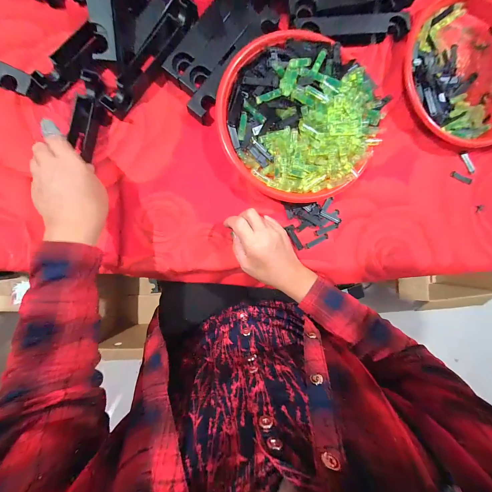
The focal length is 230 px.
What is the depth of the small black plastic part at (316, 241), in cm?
39.2
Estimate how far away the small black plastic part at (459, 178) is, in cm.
42.0
